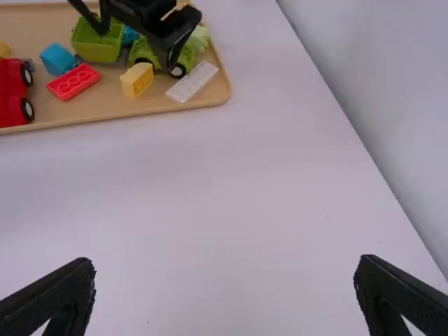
If the yellow block seen at [137, 78] slid into the red vehicle, which way would the red vehicle get knocked from the camera's view, left or right?
Left

Reading the image from right to left, which do you come to first, the yellow block seen at [137, 78] or the red vehicle?
The yellow block

